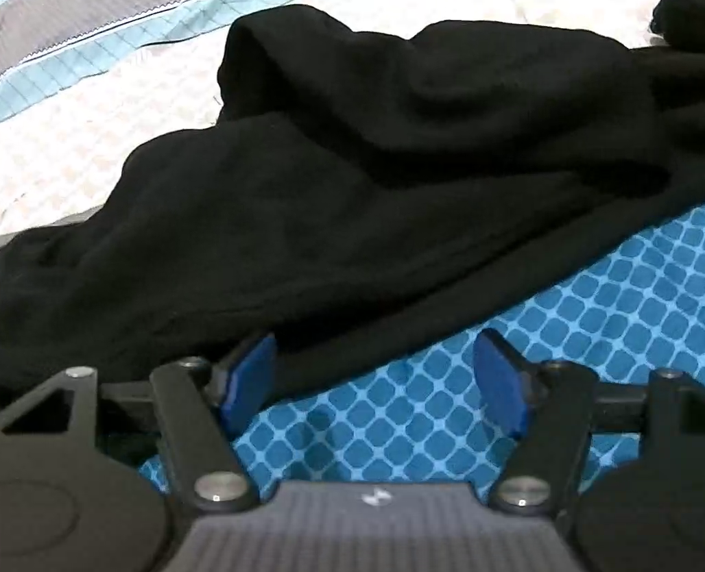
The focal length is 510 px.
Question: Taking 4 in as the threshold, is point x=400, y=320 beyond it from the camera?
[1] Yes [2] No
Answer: [1] Yes

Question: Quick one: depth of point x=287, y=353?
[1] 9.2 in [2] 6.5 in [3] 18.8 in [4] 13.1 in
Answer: [2] 6.5 in

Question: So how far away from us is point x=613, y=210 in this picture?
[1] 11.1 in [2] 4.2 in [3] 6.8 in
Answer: [3] 6.8 in

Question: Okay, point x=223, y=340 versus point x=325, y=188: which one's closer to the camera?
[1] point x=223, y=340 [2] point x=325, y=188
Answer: [1] point x=223, y=340

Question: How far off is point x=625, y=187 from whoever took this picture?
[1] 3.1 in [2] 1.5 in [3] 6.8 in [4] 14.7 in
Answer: [3] 6.8 in

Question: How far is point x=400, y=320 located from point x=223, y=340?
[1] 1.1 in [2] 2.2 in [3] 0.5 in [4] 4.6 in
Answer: [2] 2.2 in

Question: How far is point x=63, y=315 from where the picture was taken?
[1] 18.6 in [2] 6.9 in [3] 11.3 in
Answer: [2] 6.9 in

